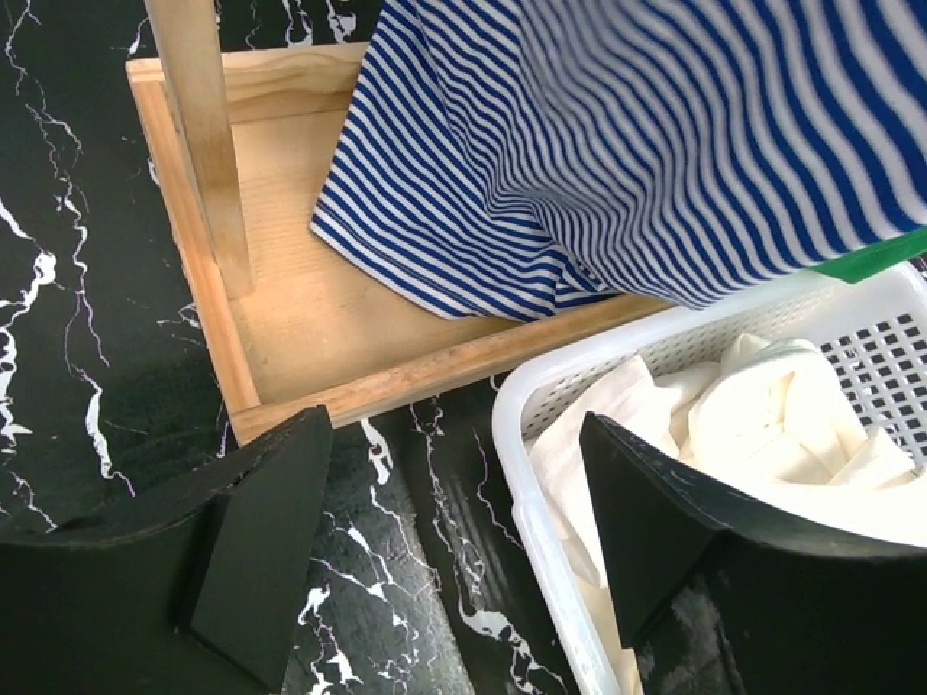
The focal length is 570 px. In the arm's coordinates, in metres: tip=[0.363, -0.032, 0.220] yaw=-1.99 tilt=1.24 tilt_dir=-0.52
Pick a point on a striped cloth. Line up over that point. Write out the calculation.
Striped cloth: pixel (510, 223)
Spot straight below the gripper: (361, 503)
Error right in the image ≈ 0.078 m
Error up in the image ≈ 0.178 m
Image right, in the arm's axes = (cos(yaw), sin(yaw)) = (cos(-1.99), sin(-1.99)) = (-0.407, -0.913)
Image up, in the arm's axes = (-sin(yaw), cos(yaw)) = (0.913, -0.407)
Move = error right * image right + error up * image up = 0.078 * (-0.407, -0.913) + 0.178 * (0.913, -0.407) = (0.131, -0.144) m
New position = tip + move = (0.363, -0.032) + (0.131, -0.144) = (0.494, -0.176) m
Distance to move = sqrt(0.131^2 + (-0.144)^2) = 0.195 m
Lined up before moving (within 0.02 m)? 0.195 >= 0.02, so no
